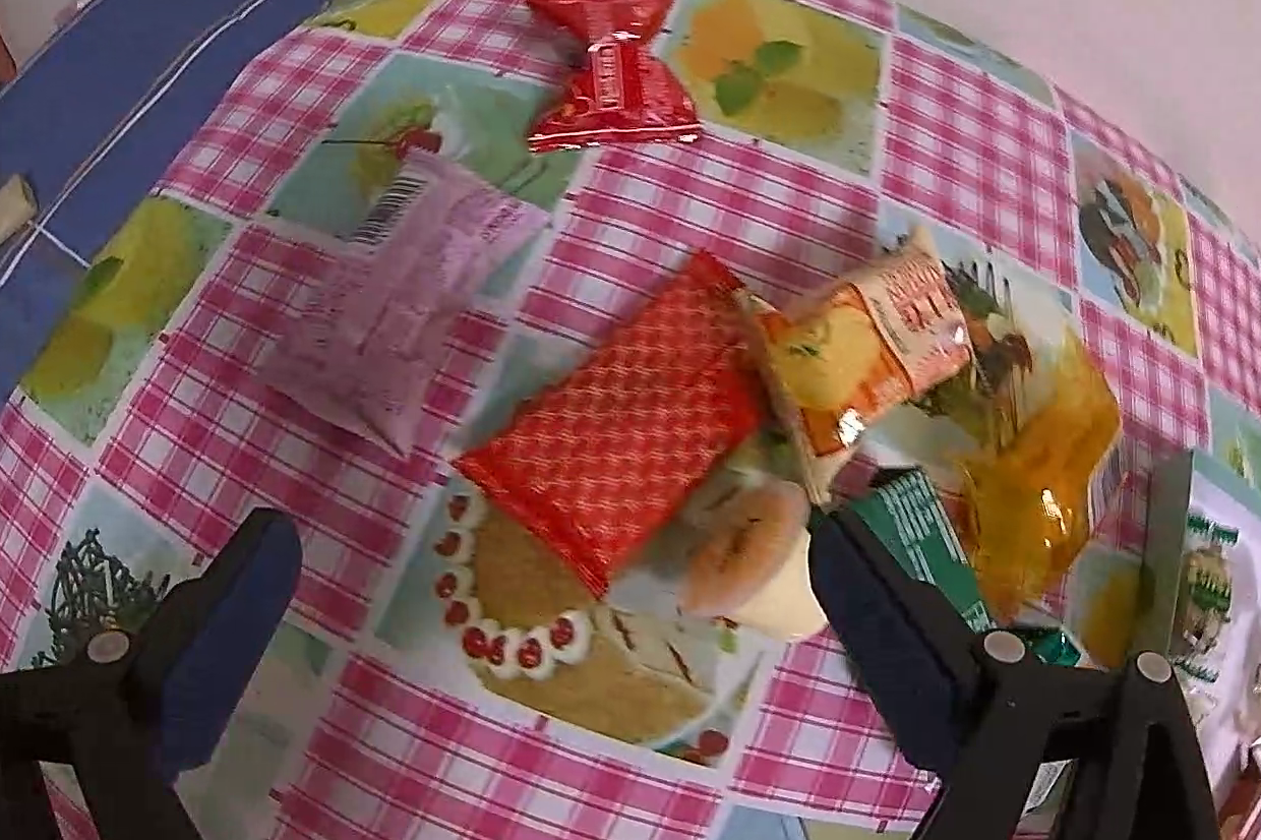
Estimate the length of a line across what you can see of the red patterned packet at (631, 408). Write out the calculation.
True size ≈ 5.4 cm
Endpoints: (584, 360), (703, 480)
Apparent size = sqrt((703 - 584)^2 + (480 - 360)^2) = 169 px
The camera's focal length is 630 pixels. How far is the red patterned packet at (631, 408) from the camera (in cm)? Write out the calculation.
Distance = focal length * true size / apparent size = 630 * 5.4 / 169 = 20.1 cm
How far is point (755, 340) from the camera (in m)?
0.188
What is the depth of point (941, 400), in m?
0.208
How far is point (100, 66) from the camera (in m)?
0.309
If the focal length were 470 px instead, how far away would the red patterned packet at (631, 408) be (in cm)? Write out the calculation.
Distance = focal length * true size / apparent size = 470 * 5.4 / 169 = 15.0 cm
